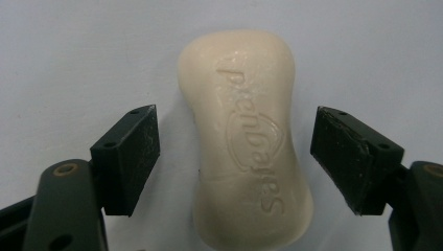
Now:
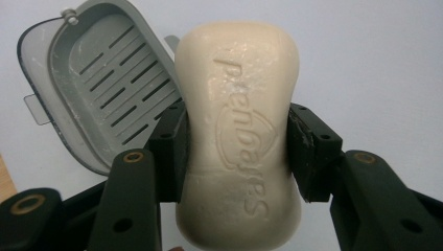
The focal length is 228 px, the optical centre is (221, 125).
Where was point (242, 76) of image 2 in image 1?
moved
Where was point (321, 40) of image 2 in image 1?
out of view
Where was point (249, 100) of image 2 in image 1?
moved
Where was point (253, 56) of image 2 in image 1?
moved
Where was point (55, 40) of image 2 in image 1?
out of view
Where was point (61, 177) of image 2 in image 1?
out of view
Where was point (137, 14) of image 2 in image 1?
out of view
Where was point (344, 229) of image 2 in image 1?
on the gripper
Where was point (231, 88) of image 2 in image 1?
moved
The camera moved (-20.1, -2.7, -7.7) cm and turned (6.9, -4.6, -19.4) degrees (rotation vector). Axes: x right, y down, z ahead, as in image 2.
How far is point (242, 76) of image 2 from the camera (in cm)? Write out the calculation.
In image 1: it moved, so can't triangulate
Depth ≈ 9.0 cm
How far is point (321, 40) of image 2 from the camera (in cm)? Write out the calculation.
In image 1: out of view, so can't triangulate
Depth ≈ 20.8 cm
